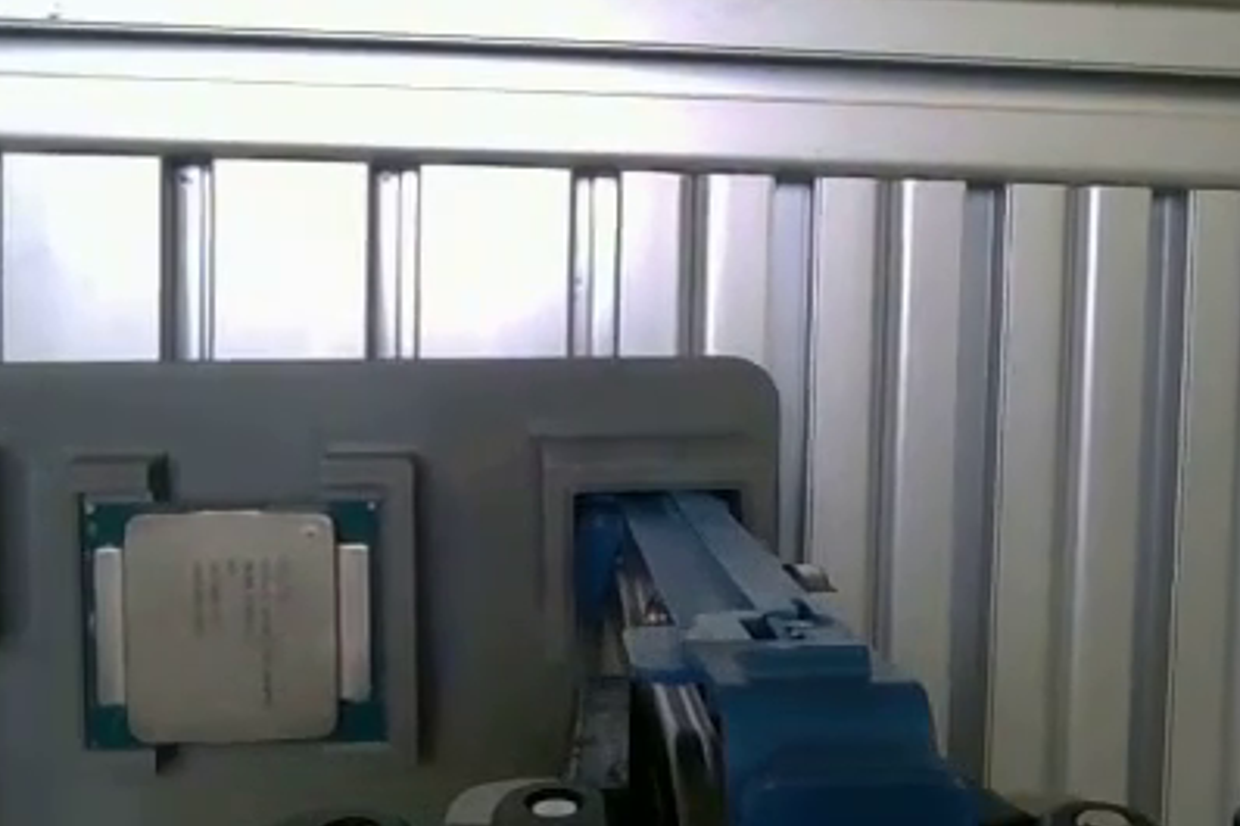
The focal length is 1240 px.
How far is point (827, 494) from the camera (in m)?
0.251
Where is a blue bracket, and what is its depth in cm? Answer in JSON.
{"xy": [833, 762], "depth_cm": 10.7}
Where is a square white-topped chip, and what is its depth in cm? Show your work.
Location: (232, 590)
Edges: (230, 512), (230, 740)
Size in the image = 740 − 512 = 228 px
Physical size ≈ 4.2 cm
Distance from the camera = focal length × physical size / size in the image = 1240 × 4.2 / 228 = 22.8 cm
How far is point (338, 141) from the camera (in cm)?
24.0
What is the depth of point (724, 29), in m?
0.248
